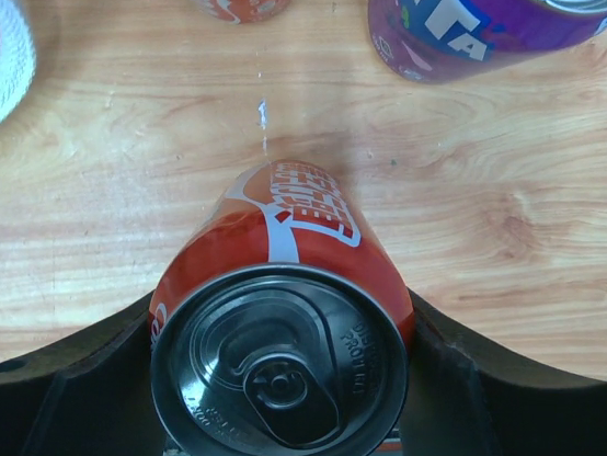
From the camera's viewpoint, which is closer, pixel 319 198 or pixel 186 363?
pixel 186 363

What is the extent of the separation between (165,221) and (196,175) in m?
0.030

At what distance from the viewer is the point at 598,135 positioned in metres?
0.224

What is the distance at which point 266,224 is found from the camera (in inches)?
3.86

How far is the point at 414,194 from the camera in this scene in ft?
0.748

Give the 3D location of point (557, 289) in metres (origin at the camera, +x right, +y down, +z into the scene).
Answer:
(0.147, 0.036, 0.243)

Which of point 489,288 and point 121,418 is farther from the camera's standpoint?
point 489,288

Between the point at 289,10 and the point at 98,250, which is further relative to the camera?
the point at 98,250

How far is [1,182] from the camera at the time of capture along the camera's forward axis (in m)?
0.219

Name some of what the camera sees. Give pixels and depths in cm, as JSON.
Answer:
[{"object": "orange-red can", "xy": [287, 249], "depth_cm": 9.0}, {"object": "purple Fanta can", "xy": [484, 19], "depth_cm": 11.4}]

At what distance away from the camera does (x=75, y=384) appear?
0.248 ft

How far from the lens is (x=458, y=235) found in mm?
234

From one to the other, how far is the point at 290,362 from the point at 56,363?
0.044 metres

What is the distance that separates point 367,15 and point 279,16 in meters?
0.043

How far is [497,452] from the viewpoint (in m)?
0.063

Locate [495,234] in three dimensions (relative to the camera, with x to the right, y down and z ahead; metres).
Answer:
(0.106, 0.003, 0.234)

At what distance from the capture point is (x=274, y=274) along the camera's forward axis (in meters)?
0.087

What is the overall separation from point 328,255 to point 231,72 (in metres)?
0.151
